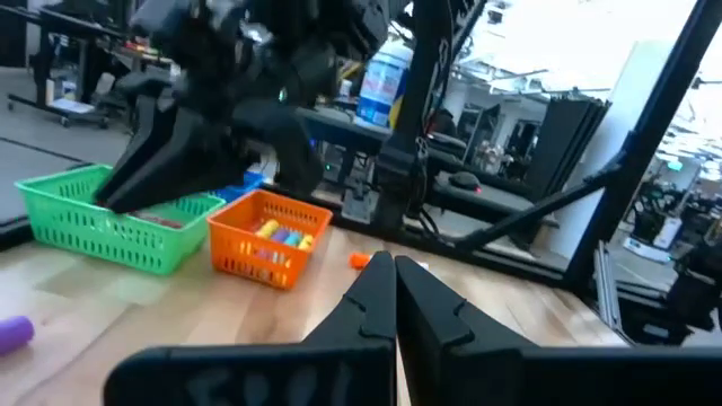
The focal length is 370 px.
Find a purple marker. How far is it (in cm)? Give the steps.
Location: (18, 327)
Edges: (16, 317), (16, 349)
Apparent span = 349 - 317 = 32 px
True span ≈ 2.0 cm
Distance from the camera = focal length · true span / apparent span = 370 · 2.0 / 32 = 23.1 cm
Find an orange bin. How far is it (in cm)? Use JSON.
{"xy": [249, 255], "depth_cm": 37.3}
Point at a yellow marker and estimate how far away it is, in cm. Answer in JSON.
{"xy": [269, 227], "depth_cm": 47.4}
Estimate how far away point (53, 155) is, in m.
2.614
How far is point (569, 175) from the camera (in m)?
3.810
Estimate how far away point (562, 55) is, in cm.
379.6
